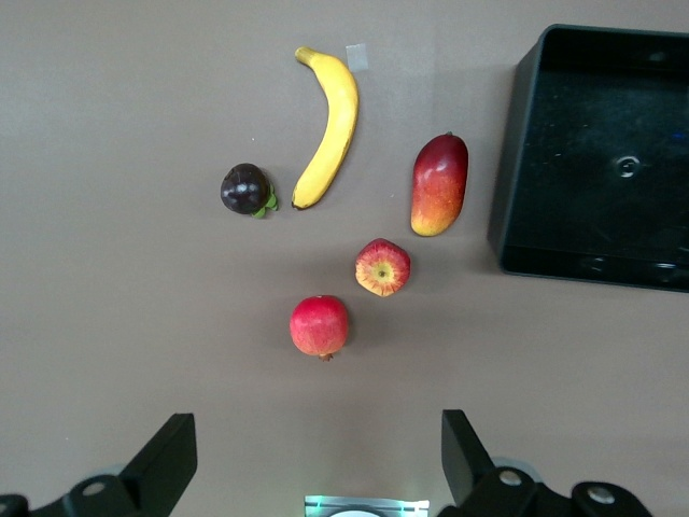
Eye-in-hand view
how much up/down does the arm need to go, in the gripper's frame, to face the apple straight on
Give it in mm. Return JSON. Positive means down.
Answer:
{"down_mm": -27}
left or right for the apple
Return JSON.
Answer:
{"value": "right"}
How far away along the pointing direction is the apple from the gripper fingertips, in mm? Return JSON.
Answer:
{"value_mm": 346}
